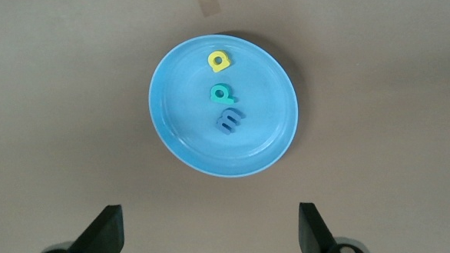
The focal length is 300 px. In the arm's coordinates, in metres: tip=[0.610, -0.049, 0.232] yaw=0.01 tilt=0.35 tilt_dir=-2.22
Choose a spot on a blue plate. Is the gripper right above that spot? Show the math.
Blue plate: pixel (183, 101)
Spot straight below the gripper: (262, 81)
Error right in the picture ~ -0.106 m
Error up in the picture ~ -0.034 m
Picture right, in the arm's axes = (cos(yaw), sin(yaw)) = (cos(0.01), sin(0.01)) = (1.000, 0.010)
Picture up, in the arm's axes = (-sin(yaw), cos(yaw)) = (-0.010, 1.000)
Move = error right * picture right + error up * picture up = -0.106 * (1.000, 0.010) + (-0.034) * (-0.010, 1.000) = (-0.106, -0.035) m
Goal = tip + move = (0.610, -0.049) + (-0.106, -0.035) = (0.504, -0.084) m
Length of the move = sqrt((-0.106)**2 + (-0.035)**2) = 0.112 m
Lined up (within 0.02 m)? 0.112 >= 0.02, so no
